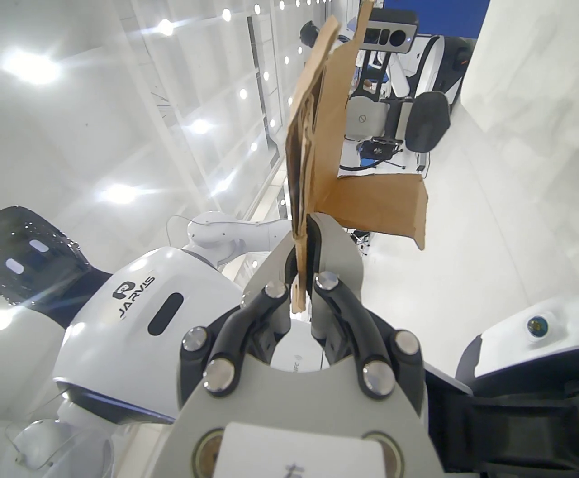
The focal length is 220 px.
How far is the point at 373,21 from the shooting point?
0.758ft

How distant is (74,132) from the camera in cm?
303.6

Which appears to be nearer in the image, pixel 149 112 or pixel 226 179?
pixel 149 112

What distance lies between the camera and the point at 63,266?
1.271ft

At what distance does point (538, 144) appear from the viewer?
9.27 inches

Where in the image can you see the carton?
[321,131]

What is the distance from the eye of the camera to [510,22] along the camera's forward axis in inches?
11.70

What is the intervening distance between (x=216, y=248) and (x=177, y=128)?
4896 millimetres

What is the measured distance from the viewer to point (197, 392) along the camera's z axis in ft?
0.180

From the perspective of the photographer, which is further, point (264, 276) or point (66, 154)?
point (66, 154)

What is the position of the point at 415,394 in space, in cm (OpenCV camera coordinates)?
(3.2, 4.6, 5.7)

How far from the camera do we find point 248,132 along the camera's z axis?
5.621 metres

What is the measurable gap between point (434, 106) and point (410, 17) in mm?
113

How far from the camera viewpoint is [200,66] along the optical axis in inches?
163.83

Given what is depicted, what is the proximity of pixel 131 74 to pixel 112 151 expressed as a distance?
1.347 m

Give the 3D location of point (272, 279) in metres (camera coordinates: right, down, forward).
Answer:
(-0.010, 0.022, 0.094)

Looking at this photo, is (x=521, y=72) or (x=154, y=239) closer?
(x=521, y=72)

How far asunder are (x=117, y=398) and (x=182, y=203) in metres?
5.193
